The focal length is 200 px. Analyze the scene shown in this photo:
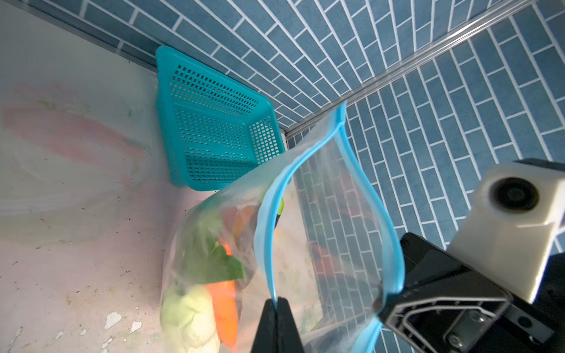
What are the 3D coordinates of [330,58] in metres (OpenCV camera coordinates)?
(0.162, -0.366, 0.574)

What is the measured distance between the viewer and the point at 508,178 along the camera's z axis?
0.12 metres

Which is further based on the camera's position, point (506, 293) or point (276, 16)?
point (276, 16)

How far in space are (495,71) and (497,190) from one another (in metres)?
0.70

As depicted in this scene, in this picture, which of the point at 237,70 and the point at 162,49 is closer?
the point at 162,49

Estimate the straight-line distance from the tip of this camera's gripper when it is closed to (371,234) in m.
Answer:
0.06

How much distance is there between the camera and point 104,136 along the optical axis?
1.140 ft

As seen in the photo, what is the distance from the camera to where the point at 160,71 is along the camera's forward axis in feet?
1.14

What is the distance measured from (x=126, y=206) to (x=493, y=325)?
0.45 m

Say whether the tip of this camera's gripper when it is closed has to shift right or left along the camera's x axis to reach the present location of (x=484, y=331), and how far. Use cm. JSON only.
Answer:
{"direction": "right", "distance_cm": 11.5}

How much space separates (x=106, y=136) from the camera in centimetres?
35.0

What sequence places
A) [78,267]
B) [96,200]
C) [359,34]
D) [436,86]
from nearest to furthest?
[78,267] < [96,200] < [359,34] < [436,86]

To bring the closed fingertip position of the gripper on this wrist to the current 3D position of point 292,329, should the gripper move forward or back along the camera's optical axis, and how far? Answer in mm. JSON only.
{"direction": "back", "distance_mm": 21}

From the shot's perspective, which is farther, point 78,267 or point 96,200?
point 96,200

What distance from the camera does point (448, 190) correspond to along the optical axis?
1.953ft

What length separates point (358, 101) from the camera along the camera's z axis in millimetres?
756

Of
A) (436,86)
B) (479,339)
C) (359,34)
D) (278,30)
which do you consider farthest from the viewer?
(436,86)

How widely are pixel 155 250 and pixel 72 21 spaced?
1.358 feet

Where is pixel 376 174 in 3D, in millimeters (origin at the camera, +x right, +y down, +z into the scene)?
(369, -62, 717)

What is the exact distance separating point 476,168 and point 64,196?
0.93 m

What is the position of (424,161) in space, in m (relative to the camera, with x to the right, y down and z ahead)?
(0.479, -0.093, 0.632)

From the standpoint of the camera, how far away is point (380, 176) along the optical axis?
2.319 ft

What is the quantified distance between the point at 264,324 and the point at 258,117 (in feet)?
2.06

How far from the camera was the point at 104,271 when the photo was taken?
0.30 metres

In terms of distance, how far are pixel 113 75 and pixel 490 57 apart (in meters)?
0.94

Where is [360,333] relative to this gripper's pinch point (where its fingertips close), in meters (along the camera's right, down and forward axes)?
(0.047, 0.019, 0.011)

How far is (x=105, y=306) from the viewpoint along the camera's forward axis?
0.965ft
